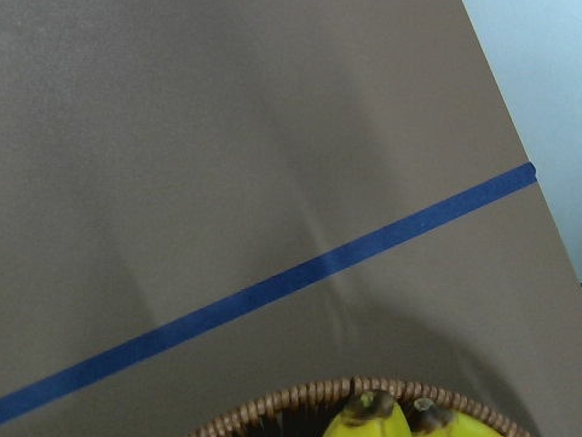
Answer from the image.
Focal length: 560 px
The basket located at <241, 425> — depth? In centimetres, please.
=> 20.5
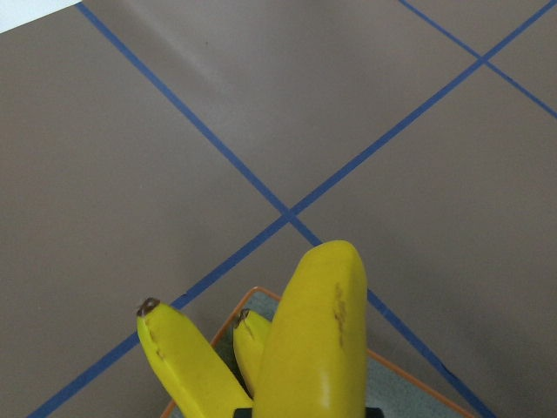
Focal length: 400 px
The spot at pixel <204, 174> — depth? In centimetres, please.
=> 44.0
